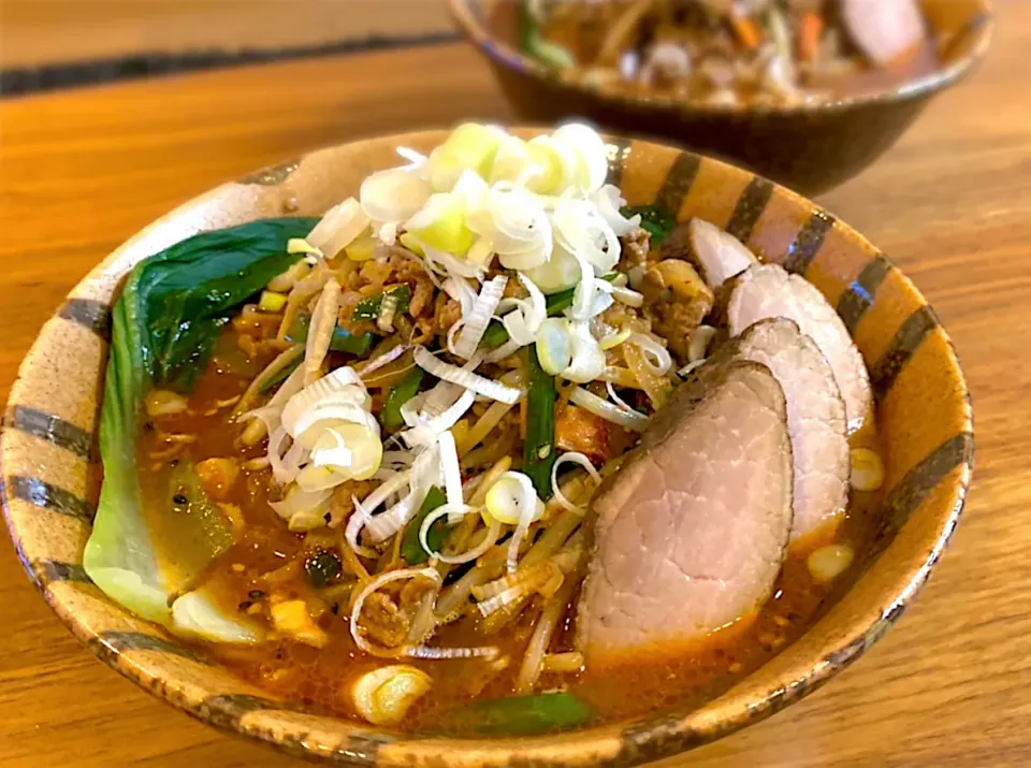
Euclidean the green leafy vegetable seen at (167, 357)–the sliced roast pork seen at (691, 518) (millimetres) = 133
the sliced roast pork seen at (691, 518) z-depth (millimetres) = 280
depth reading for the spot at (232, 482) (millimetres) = 314
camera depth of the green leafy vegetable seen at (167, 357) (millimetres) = 335
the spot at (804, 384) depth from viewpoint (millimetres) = 306
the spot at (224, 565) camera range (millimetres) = 298
